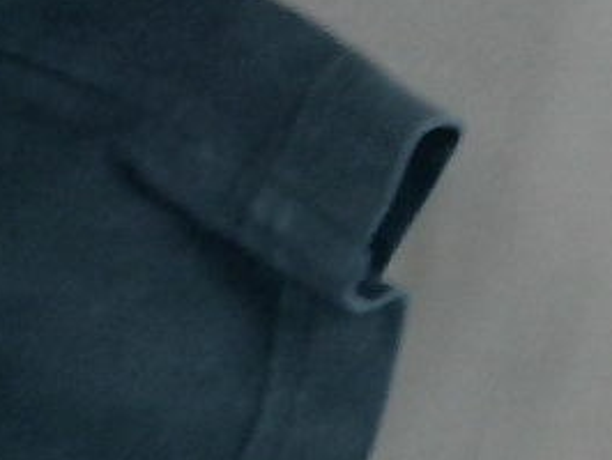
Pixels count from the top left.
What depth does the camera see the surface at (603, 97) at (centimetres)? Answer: 22.1
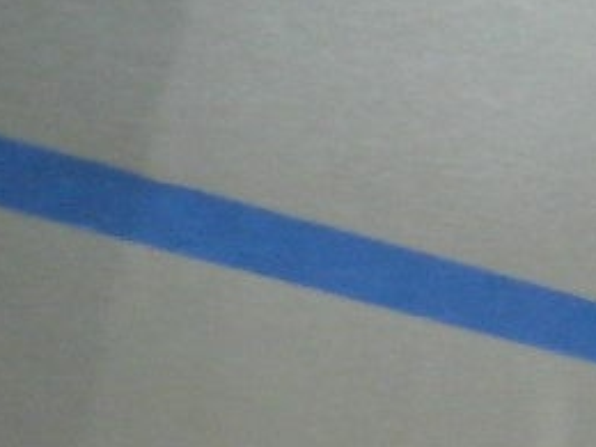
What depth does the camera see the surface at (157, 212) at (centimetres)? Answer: 17.9
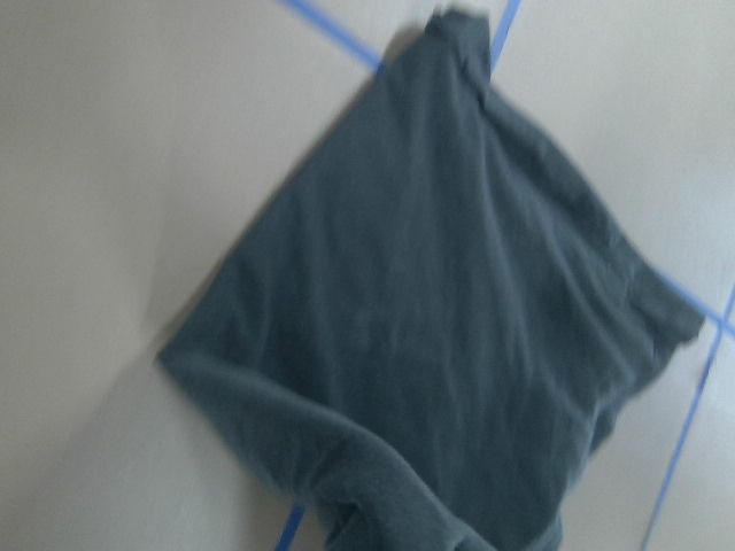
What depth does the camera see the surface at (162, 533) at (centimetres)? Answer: 29.4
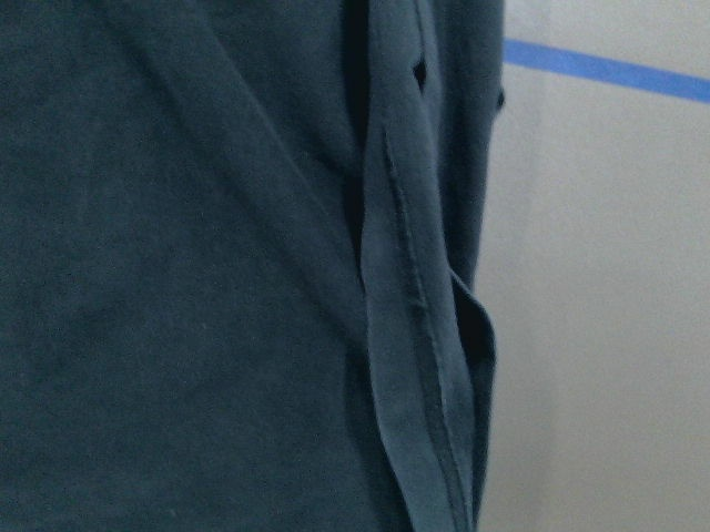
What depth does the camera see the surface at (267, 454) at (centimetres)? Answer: 18.2
